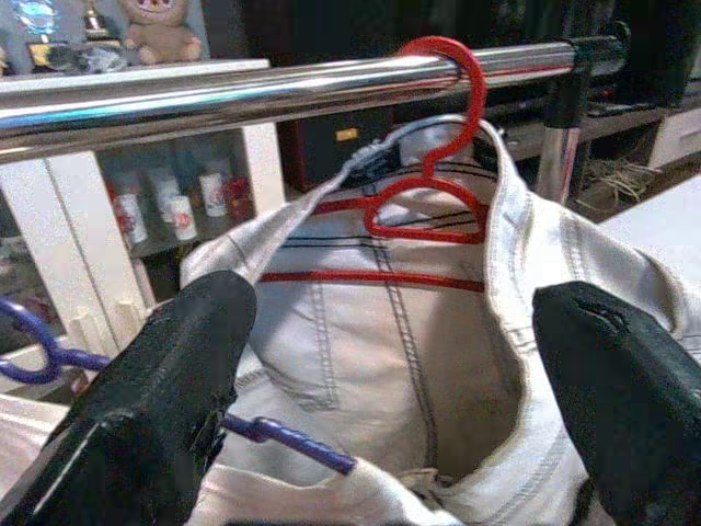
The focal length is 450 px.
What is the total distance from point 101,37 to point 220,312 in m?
0.970

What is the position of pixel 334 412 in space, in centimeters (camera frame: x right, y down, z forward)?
(-1.3, 10.6, 32.5)

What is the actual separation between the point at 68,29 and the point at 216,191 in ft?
1.292

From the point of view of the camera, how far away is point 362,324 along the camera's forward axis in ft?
1.003

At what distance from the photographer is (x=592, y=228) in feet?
0.751

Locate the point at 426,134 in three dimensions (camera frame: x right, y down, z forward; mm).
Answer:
(40, -71, 238)

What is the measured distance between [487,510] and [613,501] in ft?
0.344

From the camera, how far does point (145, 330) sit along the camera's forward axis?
0.074 meters

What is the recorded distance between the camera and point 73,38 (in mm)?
819

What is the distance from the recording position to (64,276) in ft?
2.228

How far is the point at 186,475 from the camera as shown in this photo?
0.225 ft

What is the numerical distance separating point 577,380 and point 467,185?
6.87 inches

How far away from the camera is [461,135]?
0.227 metres

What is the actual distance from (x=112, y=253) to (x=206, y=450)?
0.731 meters

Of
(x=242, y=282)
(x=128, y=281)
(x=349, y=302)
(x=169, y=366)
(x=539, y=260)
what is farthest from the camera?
(x=128, y=281)

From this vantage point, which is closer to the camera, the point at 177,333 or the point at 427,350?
the point at 177,333

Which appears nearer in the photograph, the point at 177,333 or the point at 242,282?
the point at 177,333

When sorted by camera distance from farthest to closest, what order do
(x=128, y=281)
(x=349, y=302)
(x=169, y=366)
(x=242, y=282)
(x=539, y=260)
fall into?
(x=128, y=281) > (x=349, y=302) > (x=539, y=260) > (x=242, y=282) > (x=169, y=366)

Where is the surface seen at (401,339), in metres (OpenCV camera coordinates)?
(0.034, 0.049, 0.304)

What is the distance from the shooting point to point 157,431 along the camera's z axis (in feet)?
0.199

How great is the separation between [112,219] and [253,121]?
61.8 cm

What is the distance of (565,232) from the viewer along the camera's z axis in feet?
0.758
